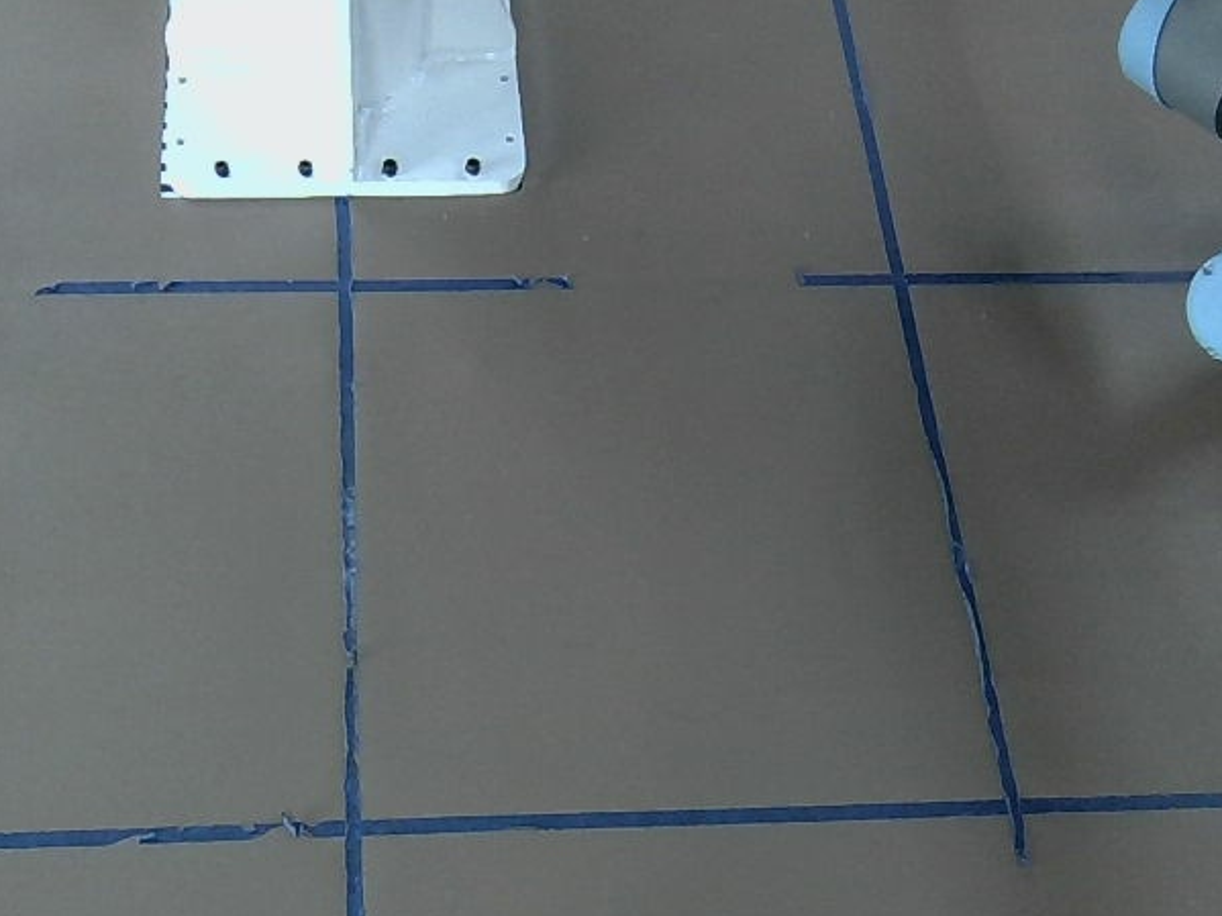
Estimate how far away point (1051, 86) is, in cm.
111.1
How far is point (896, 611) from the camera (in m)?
0.916
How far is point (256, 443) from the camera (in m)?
0.942
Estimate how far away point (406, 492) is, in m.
0.930
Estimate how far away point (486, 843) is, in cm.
83.7
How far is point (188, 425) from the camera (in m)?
0.949
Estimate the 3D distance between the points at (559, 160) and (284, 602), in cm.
41.6
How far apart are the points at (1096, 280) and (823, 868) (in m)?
0.505
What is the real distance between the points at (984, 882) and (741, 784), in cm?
15.4
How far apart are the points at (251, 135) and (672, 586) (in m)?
0.456
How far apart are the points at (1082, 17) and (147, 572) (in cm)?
86.9
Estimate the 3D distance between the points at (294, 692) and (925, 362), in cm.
50.6
